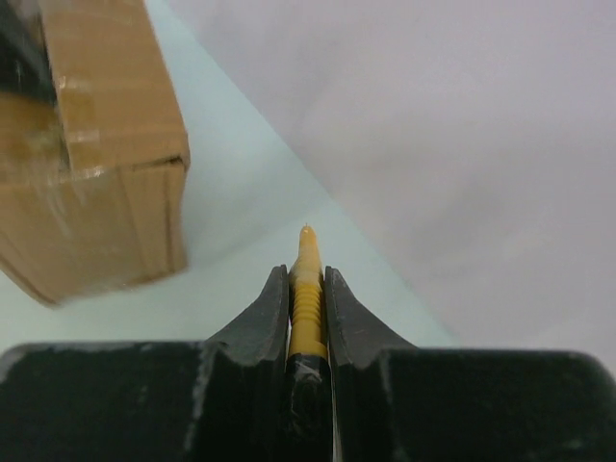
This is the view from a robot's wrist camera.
For this image, is the camera closer to the spot at column 495, row 316 or not, when compared with the yellow utility knife at column 308, row 245? Answer: No.
Of the spot at column 523, row 68 and the spot at column 213, row 124, which one is farther from the camera? Answer: The spot at column 213, row 124.
For this image, is the camera closer to the spot at column 526, row 299 or not, when compared with the spot at column 540, row 172? Answer: No.
Tell me the distance from the viewpoint to the spot at column 334, row 55. Give it in centimetres. No need to be exact. Answer: 44 centimetres.
Looking at this photo, what's the depth of the spot at column 482, row 49, in centimetres? No need to be exact. Answer: 33 centimetres.
Report the point-to-point distance between the spot at column 526, row 299 and the spot at column 523, row 68. Give it in centimetres. No need to be exact. Answer: 24 centimetres.
Give an estimate of the distance between the spot at column 540, row 172 and the yellow utility knife at column 308, row 245. Give it in centimetres. No need to be exact. Answer: 29 centimetres.
